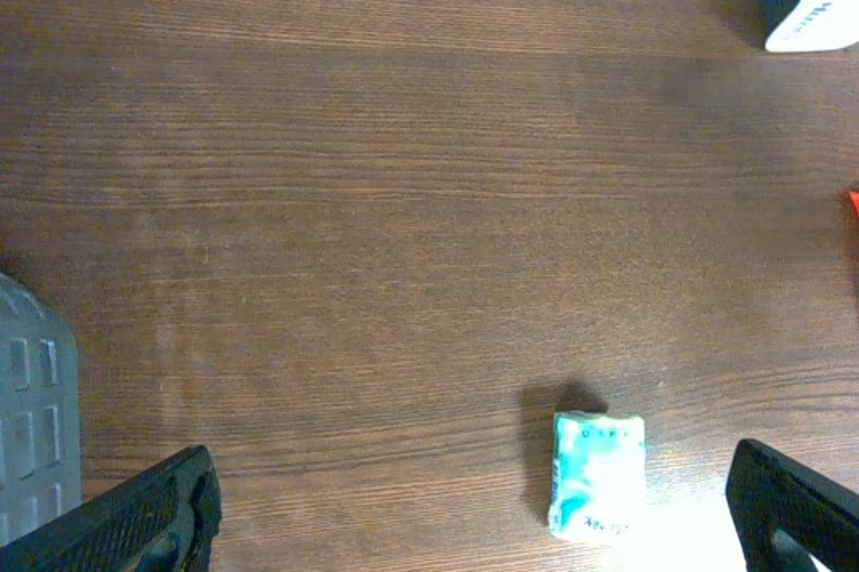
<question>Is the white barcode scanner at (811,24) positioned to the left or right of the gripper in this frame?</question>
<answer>right</answer>
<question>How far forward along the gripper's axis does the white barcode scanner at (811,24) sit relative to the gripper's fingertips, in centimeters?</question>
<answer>35 centimeters</answer>
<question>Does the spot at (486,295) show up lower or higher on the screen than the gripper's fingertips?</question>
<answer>higher</answer>
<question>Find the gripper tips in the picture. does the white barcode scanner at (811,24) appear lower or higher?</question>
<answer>higher</answer>
